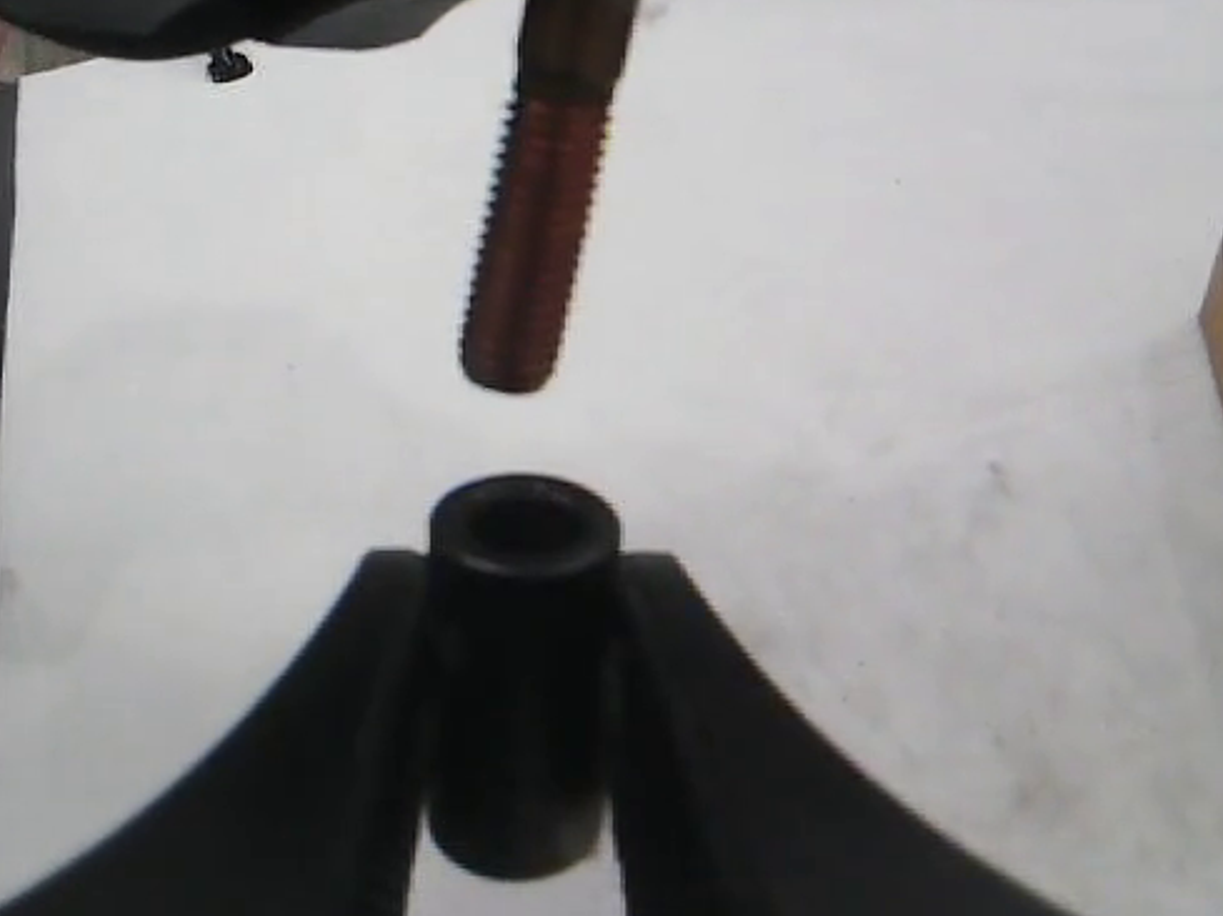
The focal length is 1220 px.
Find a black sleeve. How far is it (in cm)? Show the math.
Pixel: (523, 684)
Edge pixels: (515, 882), (527, 474)
Span in pixels = √((527 − 515)² + (882 − 474)²) = 408 px
Actual span ≈ 3.7 cm
Depth = focal length × actual span ÷ span in pixels = 1220 × 3.7 ÷ 408 = 11.1 cm
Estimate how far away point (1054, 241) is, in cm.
47.3
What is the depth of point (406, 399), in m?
0.460
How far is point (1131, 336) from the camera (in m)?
0.433
